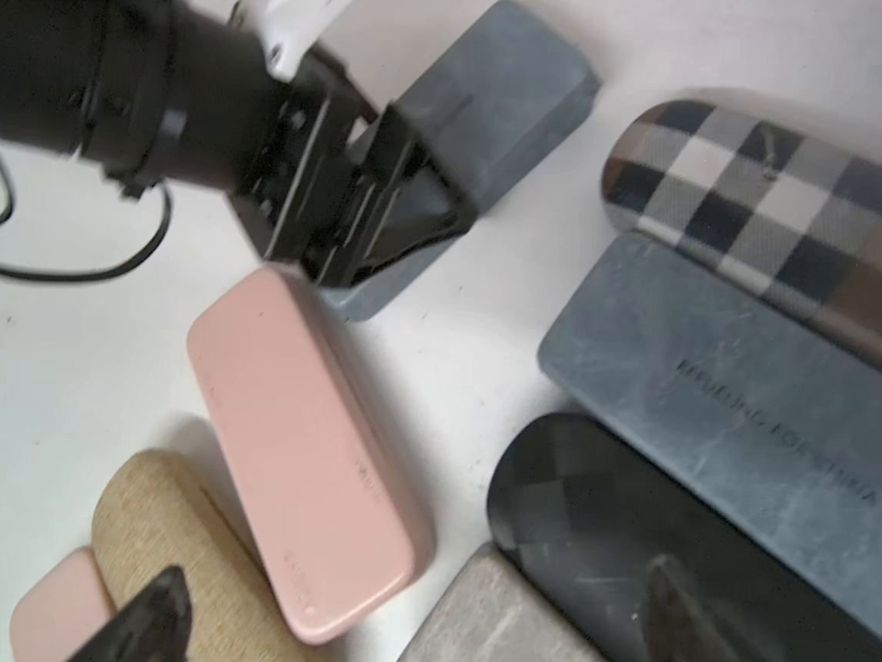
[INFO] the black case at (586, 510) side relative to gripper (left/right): Right.
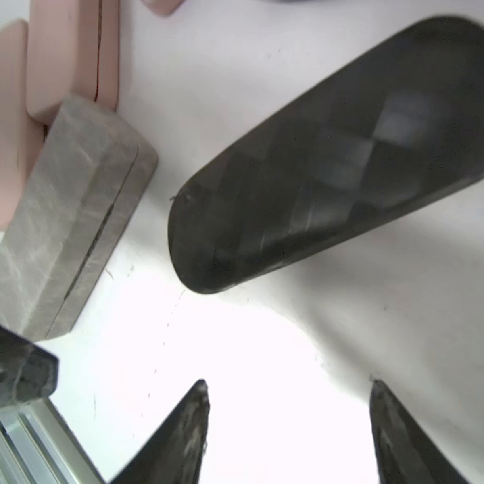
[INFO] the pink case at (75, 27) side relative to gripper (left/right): Left.
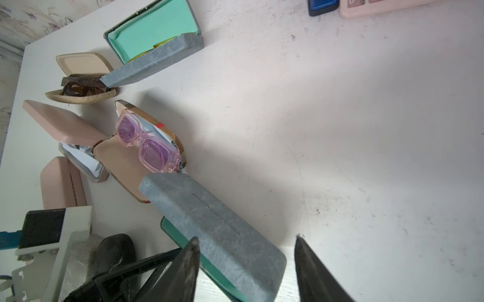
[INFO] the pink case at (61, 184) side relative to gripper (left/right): Left.
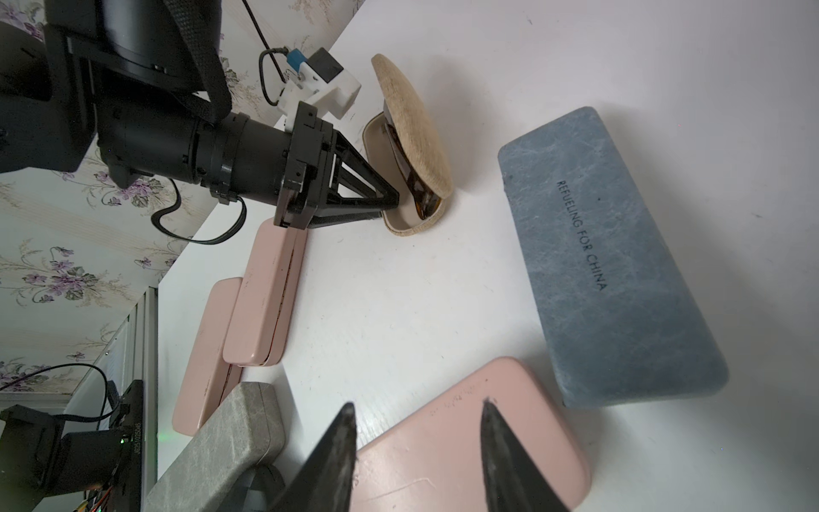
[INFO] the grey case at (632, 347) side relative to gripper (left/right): Right.
